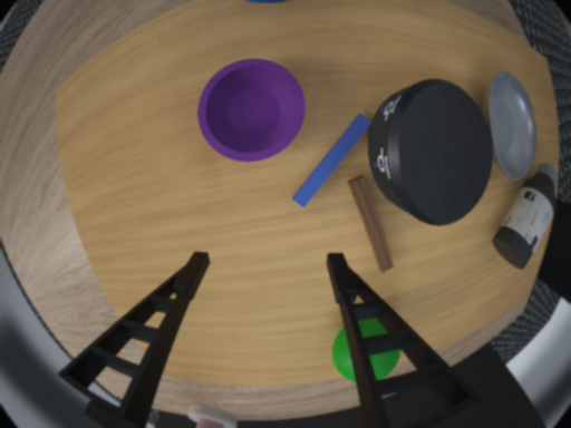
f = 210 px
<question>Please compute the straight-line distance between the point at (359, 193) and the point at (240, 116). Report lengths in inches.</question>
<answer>3.3 inches</answer>
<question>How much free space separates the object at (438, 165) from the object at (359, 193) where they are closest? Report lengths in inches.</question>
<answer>0.2 inches</answer>
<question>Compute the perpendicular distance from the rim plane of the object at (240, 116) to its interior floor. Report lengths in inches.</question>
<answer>0.6 inches</answer>
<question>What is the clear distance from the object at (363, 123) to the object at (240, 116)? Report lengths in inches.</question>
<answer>0.9 inches</answer>
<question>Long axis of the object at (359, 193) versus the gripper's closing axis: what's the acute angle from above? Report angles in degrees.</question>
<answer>64 degrees</answer>
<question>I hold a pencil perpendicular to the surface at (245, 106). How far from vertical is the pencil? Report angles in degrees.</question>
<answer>0 degrees</answer>
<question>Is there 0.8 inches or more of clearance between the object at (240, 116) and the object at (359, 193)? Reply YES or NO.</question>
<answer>YES</answer>
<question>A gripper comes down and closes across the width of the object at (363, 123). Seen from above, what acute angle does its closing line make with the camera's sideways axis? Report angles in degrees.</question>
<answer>35 degrees</answer>
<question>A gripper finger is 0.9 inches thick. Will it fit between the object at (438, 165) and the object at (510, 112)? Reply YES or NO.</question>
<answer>NO</answer>
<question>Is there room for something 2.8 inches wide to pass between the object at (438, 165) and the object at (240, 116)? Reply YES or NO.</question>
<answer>NO</answer>
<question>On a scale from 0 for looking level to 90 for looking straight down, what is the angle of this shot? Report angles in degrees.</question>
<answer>73 degrees</answer>
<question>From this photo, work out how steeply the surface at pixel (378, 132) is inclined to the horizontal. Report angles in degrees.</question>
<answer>90 degrees</answer>
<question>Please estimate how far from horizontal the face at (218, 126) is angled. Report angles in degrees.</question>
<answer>59 degrees</answer>
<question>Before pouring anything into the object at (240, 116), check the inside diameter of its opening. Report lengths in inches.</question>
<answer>1.9 inches</answer>
